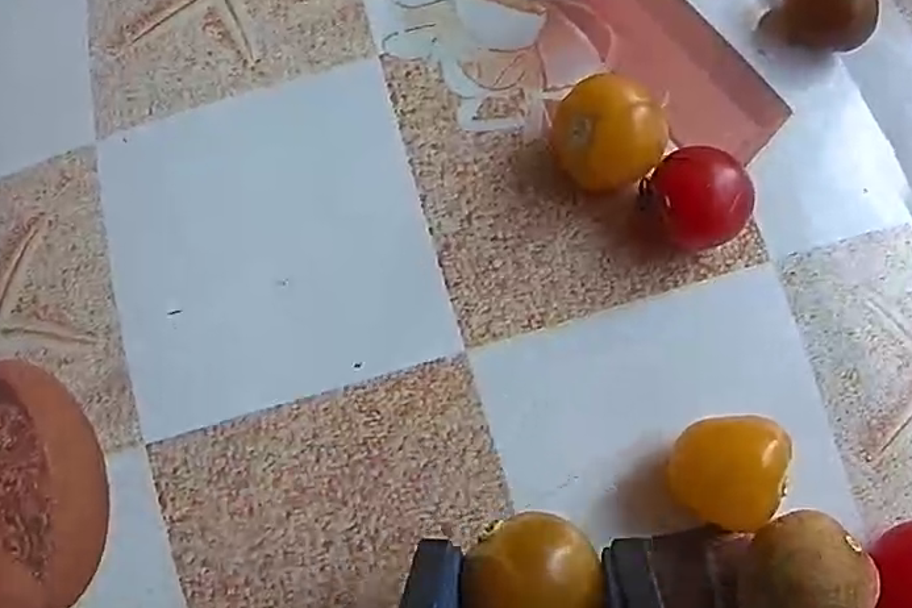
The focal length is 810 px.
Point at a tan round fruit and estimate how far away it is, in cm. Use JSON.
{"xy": [528, 582], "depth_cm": 11.3}
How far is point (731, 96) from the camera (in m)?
0.166
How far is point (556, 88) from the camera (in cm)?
16.3
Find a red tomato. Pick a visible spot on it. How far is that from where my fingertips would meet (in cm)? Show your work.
Where the fingertips would meet: pixel (531, 565), depth ≈ 13.1 cm
Red tomato: pixel (696, 195), depth ≈ 14.3 cm
Ahead = object depth - fingertip depth = 14.3 - 13.1 = 1.2 cm
Right of the fingertips ≈ 3.0 cm
Down from the fingertips ≈ -6.3 cm
Total distance = √(ahead² + right² + down²) = √(1.2² + 3.0² + (-6.3)²) = 7.1 cm
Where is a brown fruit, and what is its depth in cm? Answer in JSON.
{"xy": [806, 587], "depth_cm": 12.4}
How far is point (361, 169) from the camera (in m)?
0.155
